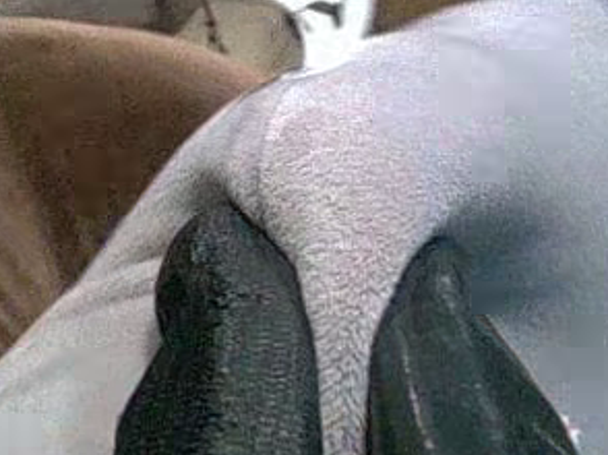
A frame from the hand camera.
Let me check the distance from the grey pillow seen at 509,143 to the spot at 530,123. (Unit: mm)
roughly 11 mm

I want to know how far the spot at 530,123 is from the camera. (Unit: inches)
4.4 in, roughly.

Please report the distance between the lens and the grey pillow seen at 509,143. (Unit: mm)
I'd estimate 103 mm.

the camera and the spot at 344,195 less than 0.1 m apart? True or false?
True.

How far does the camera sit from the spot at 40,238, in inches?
Its depth is about 30.2 in.

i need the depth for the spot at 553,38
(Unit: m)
I'd estimate 0.140 m.

